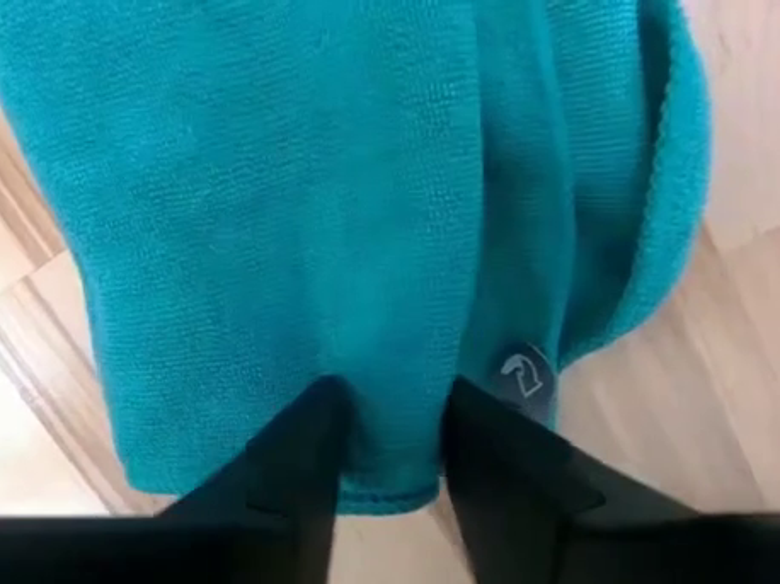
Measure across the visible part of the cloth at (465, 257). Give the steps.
Actual size: about 12.3 cm
Edges: (74, 257), (683, 257)
Apparent size = 683 - 74 = 609 px
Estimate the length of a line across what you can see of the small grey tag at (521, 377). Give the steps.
Actual size: about 1.3 cm
Edges: (496, 364), (553, 393)
Apparent size = sqrt((553 - 496)^2 + (393 - 364)^2) = 64 px
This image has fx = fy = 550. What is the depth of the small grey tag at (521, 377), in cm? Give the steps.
Depth = focal length * actual size / apparent size = 550 * 1.3 / 64 = 11.2 cm
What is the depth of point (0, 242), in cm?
14.7
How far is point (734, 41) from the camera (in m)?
0.104
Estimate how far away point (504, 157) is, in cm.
10.3
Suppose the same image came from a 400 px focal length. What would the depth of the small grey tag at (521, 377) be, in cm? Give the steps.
Depth = focal length * actual size / apparent size = 400 * 1.3 / 64 = 8.1 cm
